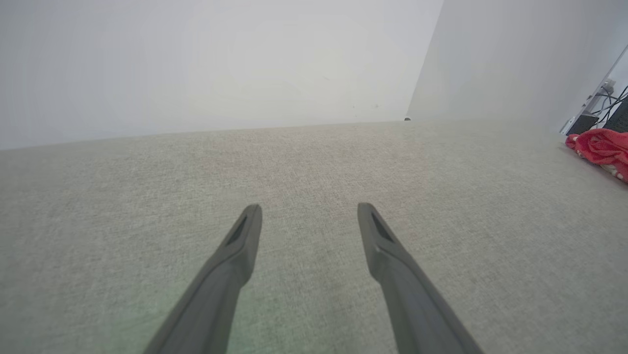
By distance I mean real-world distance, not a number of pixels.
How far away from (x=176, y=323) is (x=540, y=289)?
20.1 cm

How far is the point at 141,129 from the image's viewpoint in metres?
0.458

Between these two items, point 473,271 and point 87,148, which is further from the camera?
point 87,148

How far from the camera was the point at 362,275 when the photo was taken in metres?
0.141

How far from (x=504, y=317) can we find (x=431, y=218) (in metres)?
0.073

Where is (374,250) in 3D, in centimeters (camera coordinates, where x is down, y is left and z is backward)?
(2.6, -2.0, -8.0)

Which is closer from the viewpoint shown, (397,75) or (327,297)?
(327,297)

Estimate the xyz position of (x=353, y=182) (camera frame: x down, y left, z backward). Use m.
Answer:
(0.010, -0.036, -0.213)

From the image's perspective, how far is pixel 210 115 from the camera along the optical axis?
1.607 ft

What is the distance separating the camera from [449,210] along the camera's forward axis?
0.194 metres

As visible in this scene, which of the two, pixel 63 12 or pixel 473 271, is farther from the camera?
pixel 63 12

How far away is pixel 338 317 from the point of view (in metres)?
0.121

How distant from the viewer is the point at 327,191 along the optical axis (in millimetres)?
200

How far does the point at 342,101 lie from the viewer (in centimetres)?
57.8

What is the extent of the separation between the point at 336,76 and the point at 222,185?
42.4 cm

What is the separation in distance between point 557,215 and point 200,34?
533 millimetres

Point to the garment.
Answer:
(600,146)

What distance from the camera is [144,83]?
420 millimetres
